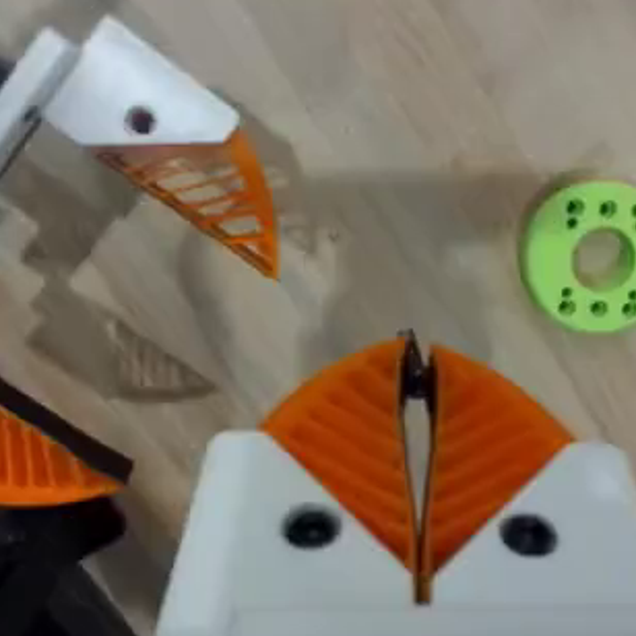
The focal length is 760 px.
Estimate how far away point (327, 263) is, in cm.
44.6
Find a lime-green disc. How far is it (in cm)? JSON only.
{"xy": [601, 306], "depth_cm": 45.6}
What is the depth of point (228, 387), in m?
0.46
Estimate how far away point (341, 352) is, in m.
0.46
